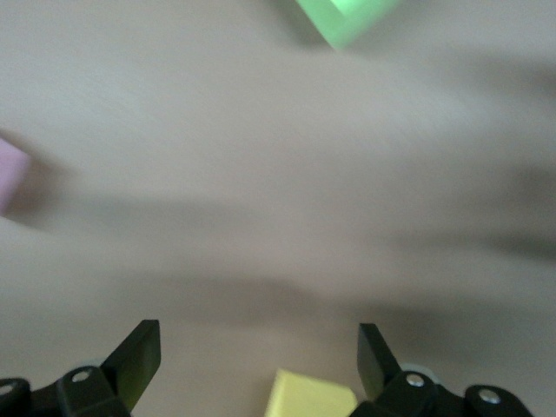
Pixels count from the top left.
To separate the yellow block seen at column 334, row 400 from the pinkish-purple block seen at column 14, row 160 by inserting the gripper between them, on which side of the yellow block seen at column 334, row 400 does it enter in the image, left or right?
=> left
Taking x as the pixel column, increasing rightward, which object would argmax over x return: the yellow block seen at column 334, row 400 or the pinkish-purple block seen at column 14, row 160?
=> the yellow block
